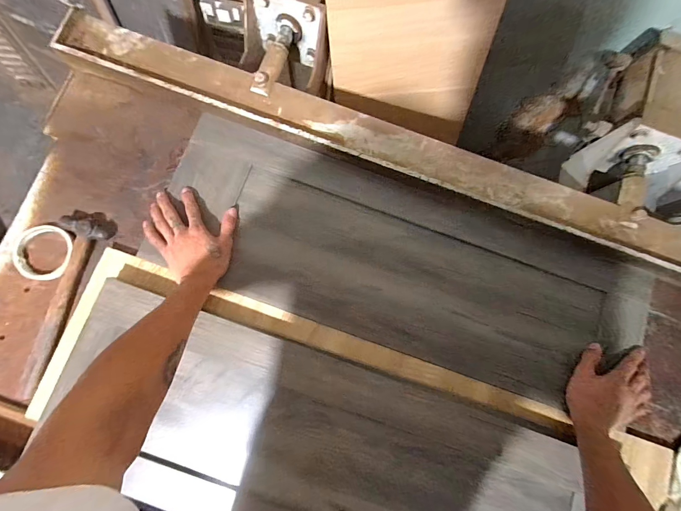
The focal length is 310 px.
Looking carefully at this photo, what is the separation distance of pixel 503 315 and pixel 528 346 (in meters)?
0.065

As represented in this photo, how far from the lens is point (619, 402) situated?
48.2 cm

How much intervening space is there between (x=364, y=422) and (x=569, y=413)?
1.087 ft

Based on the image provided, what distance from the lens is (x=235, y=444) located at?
0.456 metres

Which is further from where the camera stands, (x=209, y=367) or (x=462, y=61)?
(x=462, y=61)

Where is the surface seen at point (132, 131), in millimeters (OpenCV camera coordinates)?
(-372, -221, 550)

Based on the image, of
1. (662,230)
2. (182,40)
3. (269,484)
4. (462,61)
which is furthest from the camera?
(182,40)

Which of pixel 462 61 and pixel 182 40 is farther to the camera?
pixel 182 40

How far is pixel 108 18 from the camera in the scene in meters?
0.865

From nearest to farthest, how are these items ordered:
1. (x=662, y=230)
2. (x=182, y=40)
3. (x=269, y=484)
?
(x=269, y=484) → (x=662, y=230) → (x=182, y=40)

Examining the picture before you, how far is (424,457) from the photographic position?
18.44 inches

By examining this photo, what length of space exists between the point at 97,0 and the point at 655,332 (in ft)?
4.855

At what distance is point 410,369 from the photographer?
48.8cm

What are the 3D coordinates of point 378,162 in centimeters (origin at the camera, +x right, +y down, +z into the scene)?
(6.4, -15.6, 51.3)

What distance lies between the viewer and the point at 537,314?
52.5 cm

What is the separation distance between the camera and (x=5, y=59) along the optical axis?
1.278 meters

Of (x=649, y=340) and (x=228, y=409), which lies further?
(x=649, y=340)

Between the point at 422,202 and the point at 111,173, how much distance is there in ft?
1.782

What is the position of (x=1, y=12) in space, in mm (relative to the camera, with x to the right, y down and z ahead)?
(-1220, -876, 1110)

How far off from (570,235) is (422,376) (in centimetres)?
33.4

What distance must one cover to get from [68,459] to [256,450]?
0.294 meters

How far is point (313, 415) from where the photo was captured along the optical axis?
1.527ft

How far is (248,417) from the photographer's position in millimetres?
461
